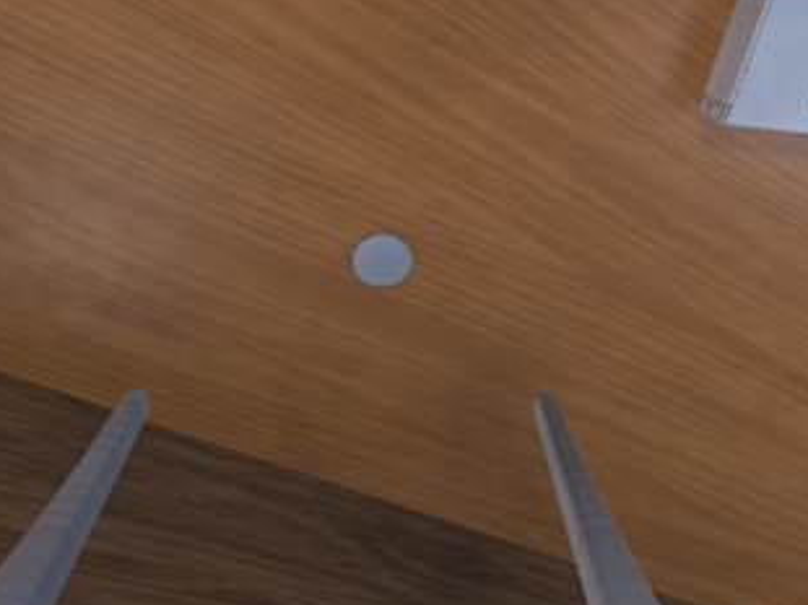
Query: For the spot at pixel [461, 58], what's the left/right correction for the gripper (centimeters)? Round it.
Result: right: 3
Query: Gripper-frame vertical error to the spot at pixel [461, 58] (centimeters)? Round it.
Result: up: 5
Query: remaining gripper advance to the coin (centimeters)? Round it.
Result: 9
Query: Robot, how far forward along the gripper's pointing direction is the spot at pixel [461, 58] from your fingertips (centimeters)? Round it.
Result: 9
